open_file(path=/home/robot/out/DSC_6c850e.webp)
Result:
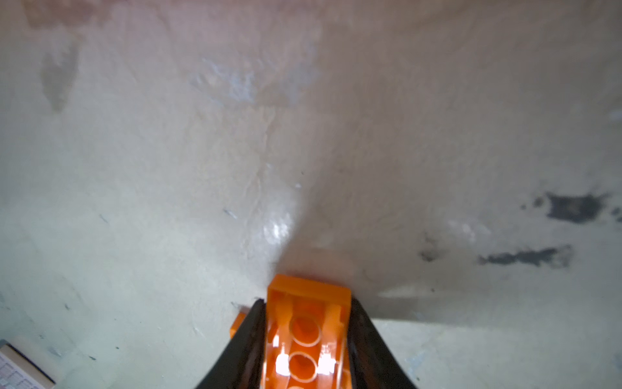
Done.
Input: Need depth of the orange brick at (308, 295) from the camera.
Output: Approximately 9 centimeters.
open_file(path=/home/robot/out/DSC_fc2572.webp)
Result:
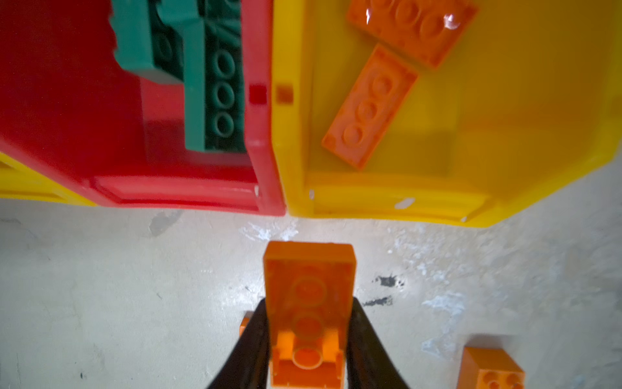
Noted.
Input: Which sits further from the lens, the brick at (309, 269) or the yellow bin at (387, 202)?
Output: The yellow bin.
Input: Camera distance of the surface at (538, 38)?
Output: Approximately 9 centimeters.
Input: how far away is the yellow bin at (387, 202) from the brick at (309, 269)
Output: Approximately 7 centimeters.
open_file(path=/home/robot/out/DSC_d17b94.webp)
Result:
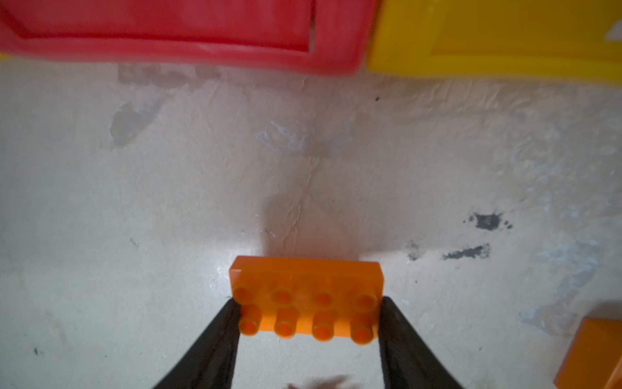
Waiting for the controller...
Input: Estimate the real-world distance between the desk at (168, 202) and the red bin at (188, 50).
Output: Approximately 8 centimeters.
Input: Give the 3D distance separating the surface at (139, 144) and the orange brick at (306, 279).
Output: Approximately 10 centimeters.
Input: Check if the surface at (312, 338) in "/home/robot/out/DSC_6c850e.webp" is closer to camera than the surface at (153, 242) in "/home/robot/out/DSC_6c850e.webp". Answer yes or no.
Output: Yes.
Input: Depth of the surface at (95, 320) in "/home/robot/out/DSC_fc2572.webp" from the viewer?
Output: Approximately 19 centimeters.
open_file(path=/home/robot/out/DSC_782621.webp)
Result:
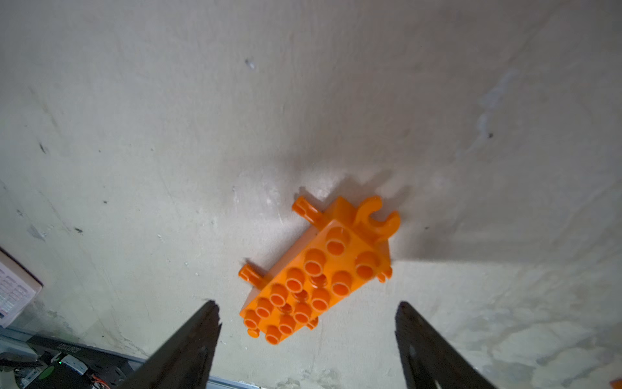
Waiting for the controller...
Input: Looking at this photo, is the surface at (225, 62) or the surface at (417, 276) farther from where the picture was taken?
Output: The surface at (417, 276).
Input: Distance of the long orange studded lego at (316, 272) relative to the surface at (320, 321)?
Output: Approximately 7 centimeters.
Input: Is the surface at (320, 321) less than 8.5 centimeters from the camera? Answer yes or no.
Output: No.
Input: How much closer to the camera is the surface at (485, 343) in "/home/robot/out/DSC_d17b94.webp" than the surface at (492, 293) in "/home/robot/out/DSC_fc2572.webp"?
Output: 4 centimeters.
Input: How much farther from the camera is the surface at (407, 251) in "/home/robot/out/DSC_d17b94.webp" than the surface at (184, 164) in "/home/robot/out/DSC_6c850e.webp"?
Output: 3 centimeters.
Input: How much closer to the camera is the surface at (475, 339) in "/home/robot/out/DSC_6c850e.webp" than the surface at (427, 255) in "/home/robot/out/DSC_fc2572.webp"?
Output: 8 centimeters.
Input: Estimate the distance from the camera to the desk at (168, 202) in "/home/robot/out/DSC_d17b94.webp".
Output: Approximately 12 centimeters.
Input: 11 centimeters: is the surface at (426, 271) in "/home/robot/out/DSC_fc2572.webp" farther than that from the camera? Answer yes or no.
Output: Yes.
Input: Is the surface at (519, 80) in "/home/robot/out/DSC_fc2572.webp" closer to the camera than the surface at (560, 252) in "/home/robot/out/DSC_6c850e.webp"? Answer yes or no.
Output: No.
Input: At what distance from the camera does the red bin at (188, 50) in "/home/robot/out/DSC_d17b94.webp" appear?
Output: Approximately 7 centimeters.
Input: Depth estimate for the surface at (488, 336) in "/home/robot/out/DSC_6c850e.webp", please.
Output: Approximately 8 centimeters.
